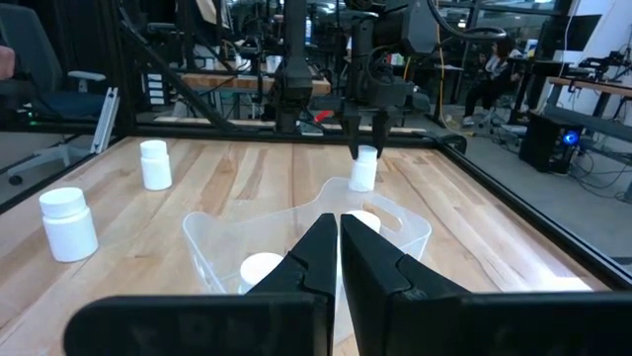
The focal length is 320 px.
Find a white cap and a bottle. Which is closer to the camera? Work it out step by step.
White cap: at (62, 202), depth ≈ 32.0 cm
Bottle: at (154, 157), depth ≈ 48.4 cm
Comparison: 32.0 < 48.4
Closer: white cap
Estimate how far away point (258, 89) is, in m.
1.676
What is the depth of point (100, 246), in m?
0.368
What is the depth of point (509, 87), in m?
4.006
